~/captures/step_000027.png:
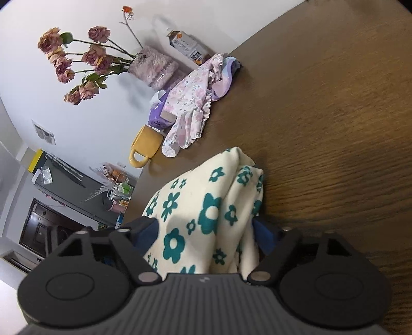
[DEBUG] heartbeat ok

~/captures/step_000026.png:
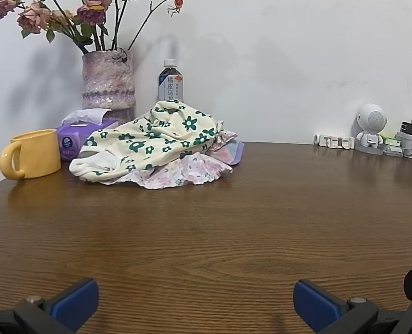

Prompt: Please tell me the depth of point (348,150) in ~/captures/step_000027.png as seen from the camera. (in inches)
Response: 4.7 inches.

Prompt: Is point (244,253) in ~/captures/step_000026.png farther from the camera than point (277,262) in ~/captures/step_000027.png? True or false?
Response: True.

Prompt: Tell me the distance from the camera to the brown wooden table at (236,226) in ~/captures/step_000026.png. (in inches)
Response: 11.9 inches.

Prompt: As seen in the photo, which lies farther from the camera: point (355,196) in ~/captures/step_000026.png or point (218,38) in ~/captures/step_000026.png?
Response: Point (218,38) in ~/captures/step_000026.png.

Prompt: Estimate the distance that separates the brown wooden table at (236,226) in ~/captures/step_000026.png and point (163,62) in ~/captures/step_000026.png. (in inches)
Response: 23.1 inches.

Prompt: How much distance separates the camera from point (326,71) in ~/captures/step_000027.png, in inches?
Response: 6.6 inches.

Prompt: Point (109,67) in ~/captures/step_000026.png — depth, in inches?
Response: 25.5 inches.

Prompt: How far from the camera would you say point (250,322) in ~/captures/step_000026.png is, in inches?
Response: 6.6 inches.

